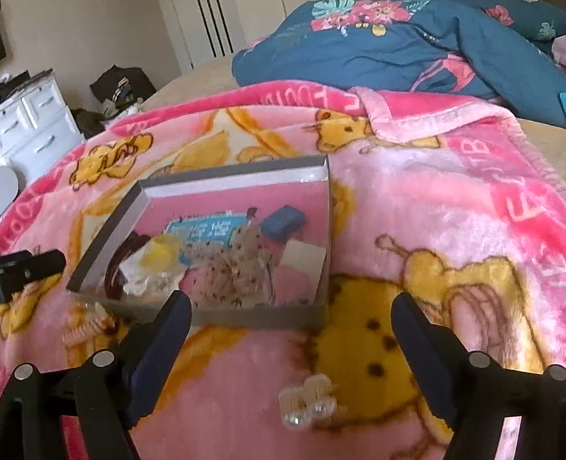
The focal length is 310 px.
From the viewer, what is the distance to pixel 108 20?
1.842 metres

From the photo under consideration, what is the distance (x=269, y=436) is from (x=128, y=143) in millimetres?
676

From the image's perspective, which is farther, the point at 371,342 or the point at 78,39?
the point at 78,39

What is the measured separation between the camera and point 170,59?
9.384 feet

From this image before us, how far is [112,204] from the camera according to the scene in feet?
1.601

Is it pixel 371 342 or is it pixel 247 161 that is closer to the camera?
pixel 371 342

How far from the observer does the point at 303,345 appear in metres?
0.244

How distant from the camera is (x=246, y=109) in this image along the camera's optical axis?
58.7 cm

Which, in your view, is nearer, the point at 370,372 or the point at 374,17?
the point at 370,372

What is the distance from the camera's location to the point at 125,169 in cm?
58.1

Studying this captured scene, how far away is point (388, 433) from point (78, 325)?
0.342 metres

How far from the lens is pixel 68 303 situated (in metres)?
0.329

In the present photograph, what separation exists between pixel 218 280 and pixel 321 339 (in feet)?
0.363

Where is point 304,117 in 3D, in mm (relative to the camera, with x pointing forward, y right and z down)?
(531, 38, -203)

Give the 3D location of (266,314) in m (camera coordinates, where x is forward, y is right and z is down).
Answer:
(0.244, -0.013, 0.069)

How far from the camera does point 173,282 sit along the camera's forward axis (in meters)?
0.303

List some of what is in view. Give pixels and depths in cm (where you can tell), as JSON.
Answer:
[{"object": "blue flowered quilt", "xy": [419, 37], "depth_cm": 47.1}, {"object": "small blue box", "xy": [284, 220], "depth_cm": 32.7}, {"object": "clear plastic clip", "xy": [308, 395]}]

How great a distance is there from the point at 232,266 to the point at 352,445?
193 mm
